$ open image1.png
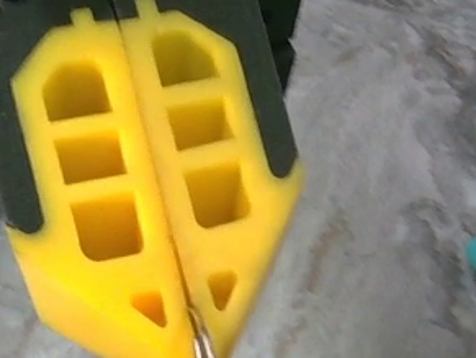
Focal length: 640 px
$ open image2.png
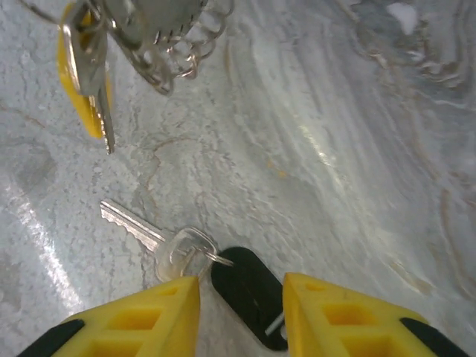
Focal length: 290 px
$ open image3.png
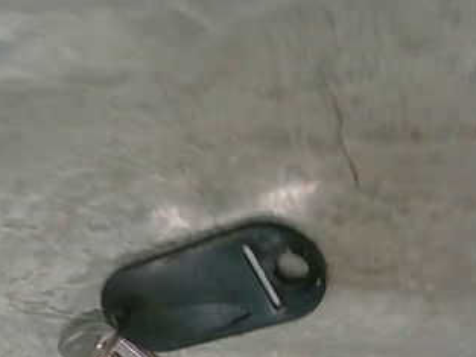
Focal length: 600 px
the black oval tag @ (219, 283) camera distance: 4.5 inches
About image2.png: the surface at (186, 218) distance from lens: 5.0 inches
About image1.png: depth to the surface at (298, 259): 15.0 inches
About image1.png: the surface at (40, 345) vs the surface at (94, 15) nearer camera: The surface at (94, 15)
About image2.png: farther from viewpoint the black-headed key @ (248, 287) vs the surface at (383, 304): The black-headed key @ (248, 287)
